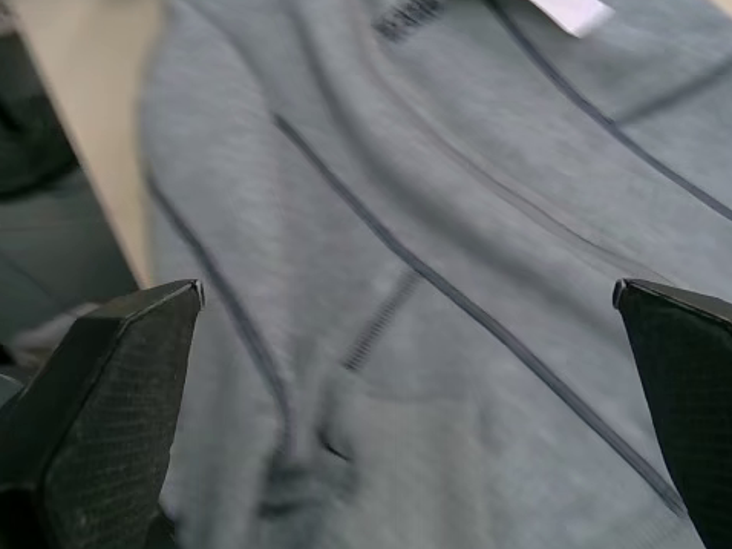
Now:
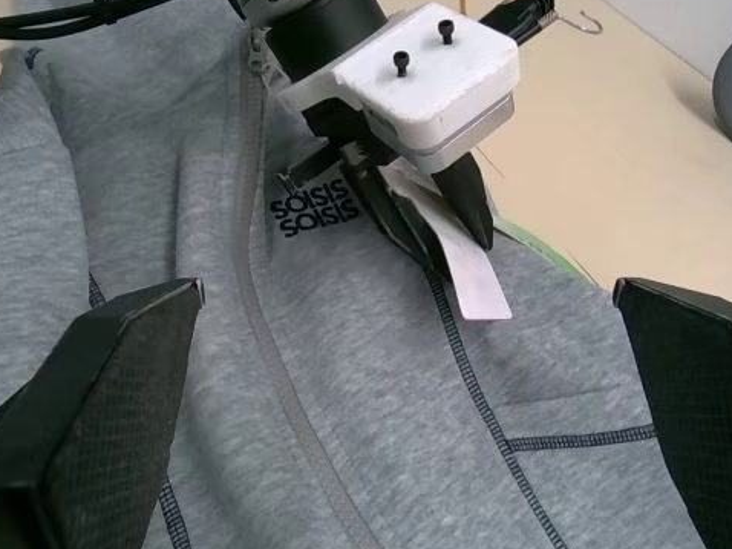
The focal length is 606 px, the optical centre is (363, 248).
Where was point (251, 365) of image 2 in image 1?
[400, 125]
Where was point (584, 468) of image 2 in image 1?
[677, 116]
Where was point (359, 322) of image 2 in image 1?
[468, 76]
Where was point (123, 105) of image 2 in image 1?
out of view
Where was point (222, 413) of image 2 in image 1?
[391, 156]
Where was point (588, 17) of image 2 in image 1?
out of view
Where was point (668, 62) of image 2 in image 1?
out of view
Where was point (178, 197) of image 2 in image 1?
[307, 42]
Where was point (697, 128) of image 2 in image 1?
out of view
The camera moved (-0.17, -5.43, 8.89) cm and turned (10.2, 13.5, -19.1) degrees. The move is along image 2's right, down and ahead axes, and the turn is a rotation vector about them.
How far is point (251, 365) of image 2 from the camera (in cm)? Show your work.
Same point in image 1: (400, 125)
Lens distortion: small
Corrected for the turn = (400, 125) rotated by (-10.2, -13.5, 19.1) degrees = (279, 228)
Parallax in y = 228 - 365 = -137 px
Pixels from centre = 228 - 248 = -20 px
Depth = (focal length * move down - pixels from centre * move ahead) / parallax = (606 * (-5.43) - (-20) * 8.89) / (-137) = (-3290.58 - (-177.8)) / (-137) = -3112.78 / (-137) = 22.7 cm
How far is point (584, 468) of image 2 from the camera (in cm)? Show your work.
Same point in image 1: (677, 116)
Lens distortion: small
Corrected for the turn = (677, 116) rotated by (-10.2, -13.5, 19.1) degrees = (519, 308)
Parallax in y = 308 - 468 = -160 px
Pixels from centre = 308 - 248 = 60 px
Depth = (focal length * move down - pixels from centre * move ahead) / parallax = (606 * (-5.43) - 60 * 8.89) / (-160) = (-3290.58 - 533.4) / (-160) = -3823.98 / (-160) = 23.9 cm
